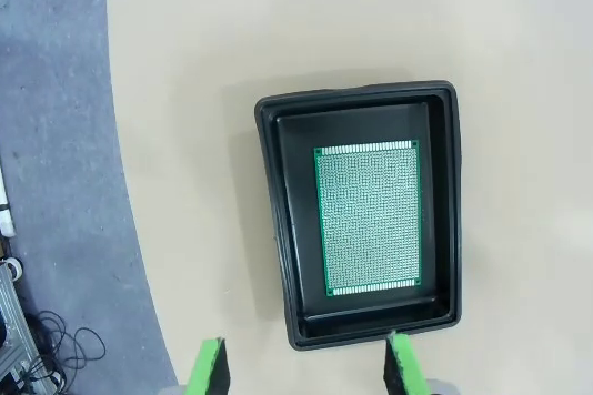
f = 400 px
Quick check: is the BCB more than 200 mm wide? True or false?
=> False.
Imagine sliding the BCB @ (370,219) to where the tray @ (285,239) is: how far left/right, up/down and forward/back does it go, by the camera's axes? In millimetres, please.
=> Left: 64 mm / down: 15 mm / back: 21 mm.
